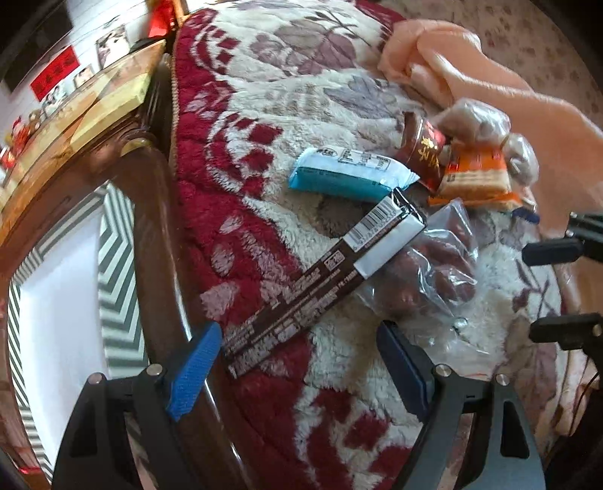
Quick one: the surface at x=384, y=303 or the surface at x=221, y=284, which is farther out from the camera?
the surface at x=221, y=284
distance camera the surface at x=204, y=296
Write numbers in words.
fourteen centimetres
Distance from camera to the surface at x=246, y=294: does it exceed 20 centimetres?
no
I want to know how far the surface at x=211, y=87 is from the camera. Write numbers in words.
twenty-four centimetres
Say the depth of the surface at x=172, y=304. Write numbers in words.
thirteen centimetres
